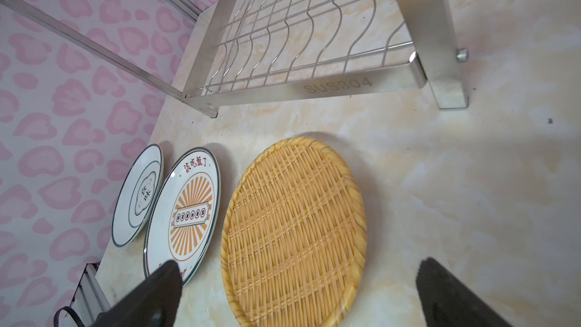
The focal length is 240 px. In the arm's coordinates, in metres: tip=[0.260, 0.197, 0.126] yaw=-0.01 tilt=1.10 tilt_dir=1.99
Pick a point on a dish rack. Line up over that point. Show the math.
Dish rack: at (338, 84)
Going straight down, the gripper lands at: (399, 274)
Gap right in the picture ≈ -0.008 m
Gap up in the picture ≈ 0.134 m
Picture right, in the arm's axes = (cos(yaw), sin(yaw)) = (cos(-0.01), sin(-0.01)) = (1.000, -0.010)
Picture up, in the arm's axes = (-sin(yaw), cos(yaw)) = (0.010, 1.000)
Move = gap right × picture right + gap up × picture up = -0.008 × (1.000, -0.010) + 0.134 × (0.010, 1.000) = (-0.007, 0.134) m
Goal = tip + move = (0.260, 0.197) + (-0.007, 0.134) = (0.253, 0.331) m
Distance to move = √((-0.007)² + 0.134²) = 0.134 m
Already lined up (within 0.02 m)? 0.134 ≥ 0.02, so no
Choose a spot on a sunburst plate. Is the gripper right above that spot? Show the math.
Sunburst plate: at (188, 214)
Going straight down, the gripper lands at: (399, 274)
Gap right in the picture ≈ -0.317 m
Gap up in the picture ≈ 0.077 m
Picture right, in the arm's axes = (cos(yaw), sin(yaw)) = (cos(-0.01), sin(-0.01)) = (1.000, -0.010)
Picture up, in the arm's axes = (-sin(yaw), cos(yaw)) = (0.010, 1.000)
Move = gap right × picture right + gap up × picture up = -0.317 × (1.000, -0.010) + 0.077 × (0.010, 1.000) = (-0.316, 0.080) m
Goal = tip + move = (0.260, 0.197) + (-0.316, 0.080) = (-0.056, 0.277) m
Distance to move = √((-0.316)² + 0.080²) = 0.326 m
Lined up (within 0.02 m)? 0.326 ≥ 0.02, so no
